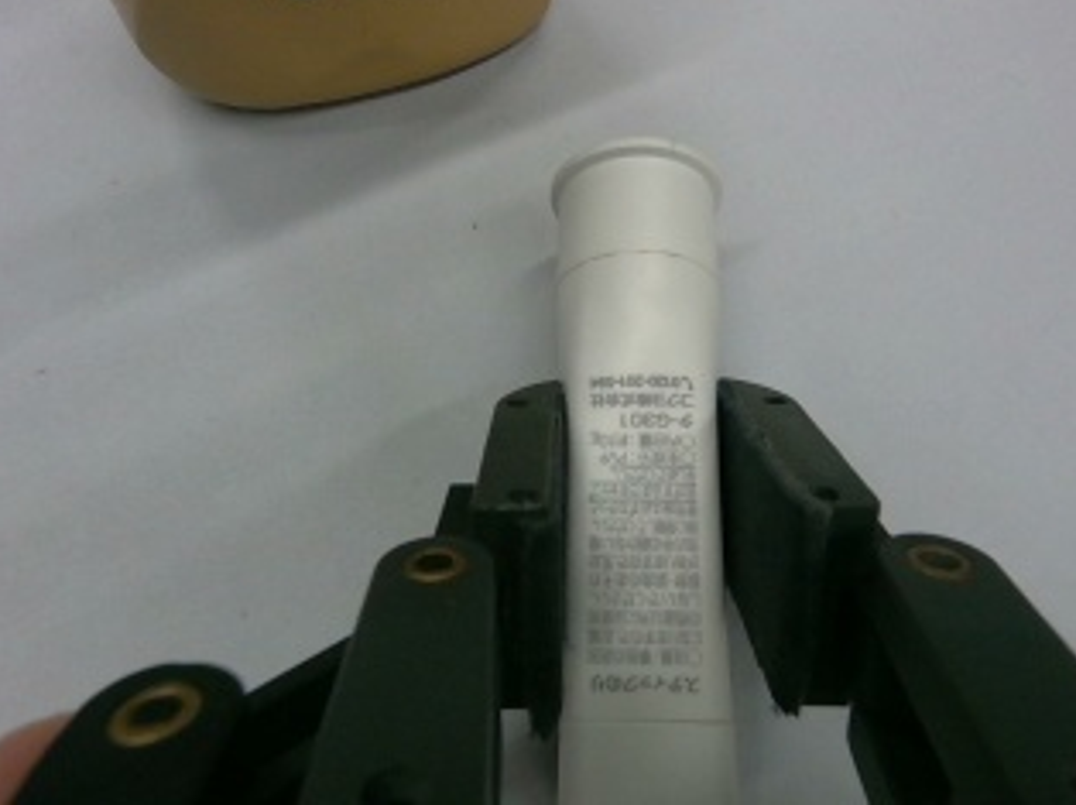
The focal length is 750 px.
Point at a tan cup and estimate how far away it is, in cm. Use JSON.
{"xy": [262, 42], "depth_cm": 12.1}
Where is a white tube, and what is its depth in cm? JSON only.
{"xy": [645, 734], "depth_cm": 7.7}
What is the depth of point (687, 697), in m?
0.078
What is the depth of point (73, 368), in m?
0.121
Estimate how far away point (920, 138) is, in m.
0.140
